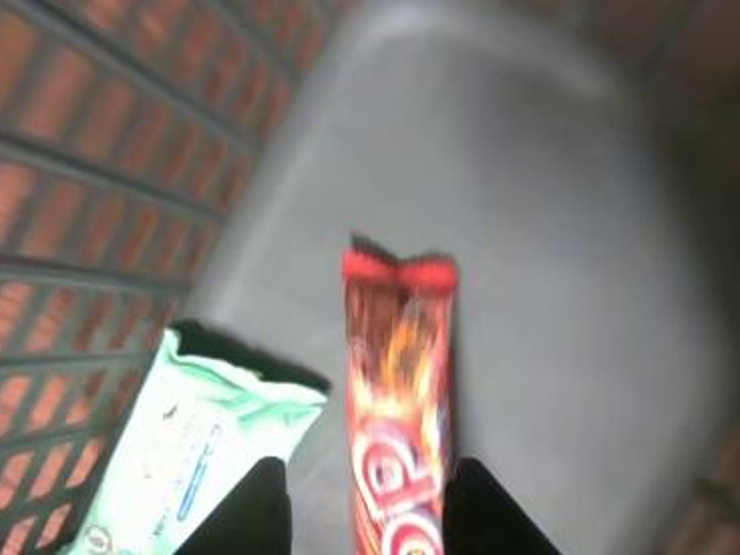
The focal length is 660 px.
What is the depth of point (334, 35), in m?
0.304
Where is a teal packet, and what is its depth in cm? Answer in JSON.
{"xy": [228, 405], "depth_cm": 28.7}
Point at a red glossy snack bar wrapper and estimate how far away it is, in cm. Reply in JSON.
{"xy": [399, 292], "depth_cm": 29.3}
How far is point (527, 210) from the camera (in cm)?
29.0
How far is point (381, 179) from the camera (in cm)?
30.4
